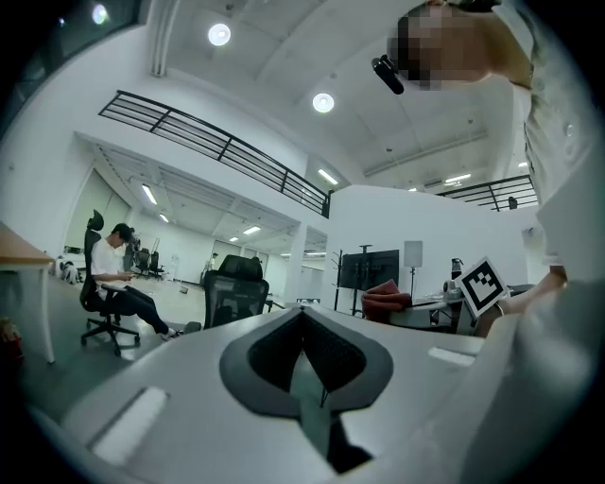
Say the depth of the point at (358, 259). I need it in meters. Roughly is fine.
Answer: Approximately 2.5 m.
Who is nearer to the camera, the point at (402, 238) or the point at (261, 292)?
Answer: The point at (261, 292).
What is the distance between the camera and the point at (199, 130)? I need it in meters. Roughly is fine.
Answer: Approximately 2.0 m.
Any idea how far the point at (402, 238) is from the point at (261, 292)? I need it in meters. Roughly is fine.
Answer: Approximately 2.5 m.
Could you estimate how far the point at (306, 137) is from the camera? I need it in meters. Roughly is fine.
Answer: Approximately 3.7 m.
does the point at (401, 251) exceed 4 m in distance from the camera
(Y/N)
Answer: N.
